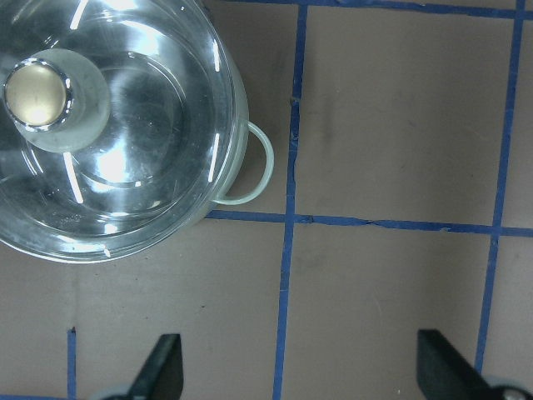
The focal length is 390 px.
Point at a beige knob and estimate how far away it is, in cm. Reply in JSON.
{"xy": [36, 91], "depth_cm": 23.4}
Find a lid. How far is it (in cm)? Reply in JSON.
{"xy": [136, 106], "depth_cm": 36.9}
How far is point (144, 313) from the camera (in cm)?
44.9
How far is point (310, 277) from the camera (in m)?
0.445
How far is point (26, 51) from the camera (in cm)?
34.2
